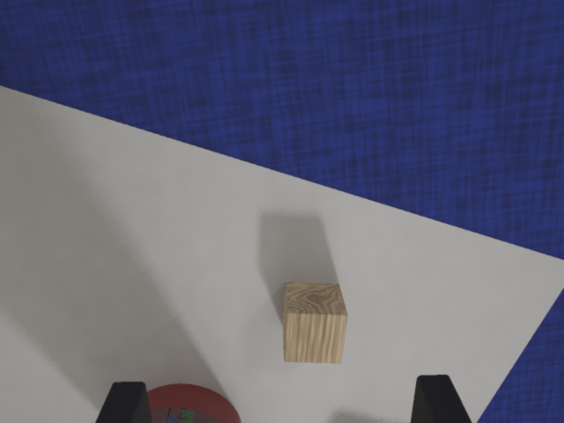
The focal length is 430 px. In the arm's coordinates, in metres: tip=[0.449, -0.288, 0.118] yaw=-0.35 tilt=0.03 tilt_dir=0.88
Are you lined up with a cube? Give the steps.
Cube: pixel (314, 322)
Where the gripper would land: (276, 250)
Gap right in the image: about 0.014 m
Gap up in the image: about -0.021 m
Image right, in the arm's axes = (cos(yaw), sin(yaw)) = (cos(-0.35), sin(-0.35)) = (0.939, -0.343)
Image up, in the arm's axes = (-sin(yaw), cos(yaw)) = (0.343, 0.939)
Move = gap right * image right + gap up * image up = 0.014 * (0.939, -0.343) + (-0.021) * (0.343, 0.939) = (0.006, -0.025) m
Goal = tip + move = (0.449, -0.288) + (0.006, -0.025) = (0.455, -0.313) m
Distance to move = sqrt(0.006^2 + (-0.025)^2) = 0.026 m
Lined up (within 0.02 m)? 0.026 >= 0.02, so no
